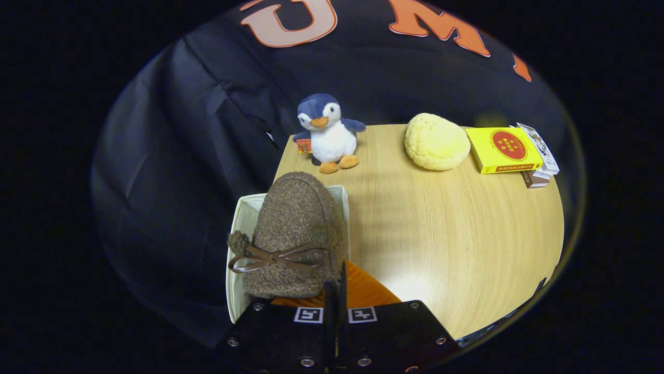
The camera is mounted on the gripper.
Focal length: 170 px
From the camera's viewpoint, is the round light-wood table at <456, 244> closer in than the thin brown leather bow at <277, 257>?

nope

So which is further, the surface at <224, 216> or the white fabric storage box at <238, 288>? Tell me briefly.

It would be the surface at <224, 216>.

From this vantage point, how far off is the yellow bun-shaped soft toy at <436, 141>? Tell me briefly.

The camera is 31.7cm from the yellow bun-shaped soft toy at <436, 141>.

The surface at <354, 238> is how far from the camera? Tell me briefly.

That's 35.9cm.

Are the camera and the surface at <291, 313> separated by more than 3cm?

yep

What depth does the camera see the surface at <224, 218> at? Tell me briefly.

Its depth is about 63.2cm.

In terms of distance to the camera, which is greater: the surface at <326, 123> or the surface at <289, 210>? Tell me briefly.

The more distant is the surface at <326, 123>.

